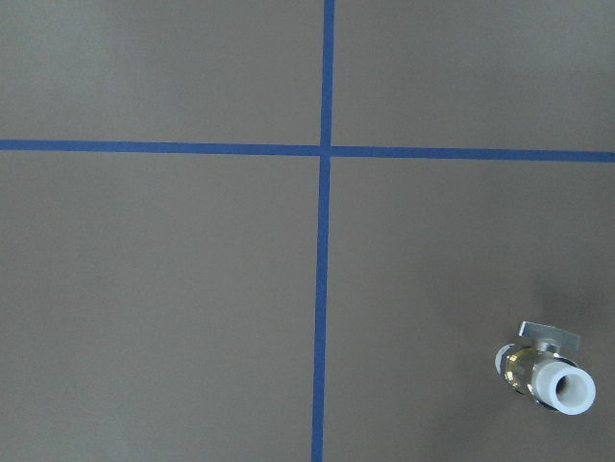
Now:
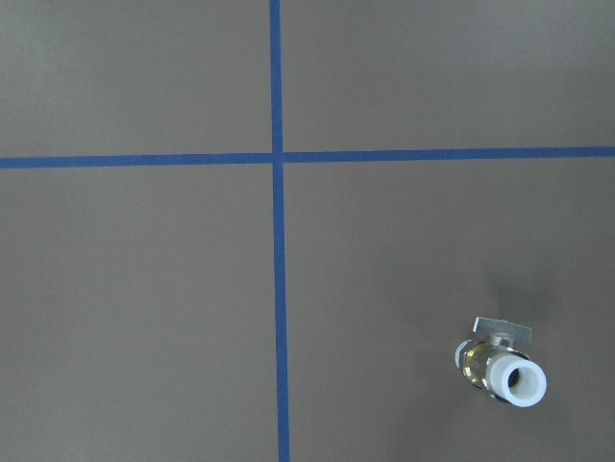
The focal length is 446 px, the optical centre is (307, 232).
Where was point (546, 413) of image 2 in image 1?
[588, 421]
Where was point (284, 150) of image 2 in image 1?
[333, 144]
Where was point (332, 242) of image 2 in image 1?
[375, 237]
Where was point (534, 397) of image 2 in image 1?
[582, 406]
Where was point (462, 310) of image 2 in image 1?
[506, 313]
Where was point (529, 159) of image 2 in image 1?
[584, 162]
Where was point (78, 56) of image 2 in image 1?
[133, 43]
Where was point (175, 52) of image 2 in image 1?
[228, 42]
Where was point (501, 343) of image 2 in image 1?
[548, 349]
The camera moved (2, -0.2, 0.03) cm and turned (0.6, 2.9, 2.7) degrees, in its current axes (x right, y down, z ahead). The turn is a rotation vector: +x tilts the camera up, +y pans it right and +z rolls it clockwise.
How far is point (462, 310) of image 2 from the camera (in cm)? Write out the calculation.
Same point in image 1: (506, 313)
Lens distortion: small
With the camera's turn undone = (506, 313) rotated by (-0.6, -2.9, -2.7) degrees = (483, 307)
Shift in x = 483 - 462 = 21 px
Pixels from centre = 483 - 307 = 176 px
Depth = (focal length * move right - pixels from centre * move ahead) / shift = (446 * 2 - 176 * 0.03) / 21 = (892 - 5.28) / 21 = 886.72 / 21 = 42.2 cm
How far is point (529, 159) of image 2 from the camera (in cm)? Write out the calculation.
Same point in image 1: (584, 162)
Lens distortion: small
With the camera's turn undone = (584, 162) rotated by (-0.6, -2.9, -2.7) degrees = (550, 157)
Shift in x = 550 - 529 = 21 px
Pixels from centre = 550 - 307 = 243 px
Depth = (focal length * move right - pixels from centre * move ahead) / shift = (446 * 2 - 243 * 0.03) / 21 = (892 - 7.29) / 21 = 884.71 / 21 = 42.1 cm
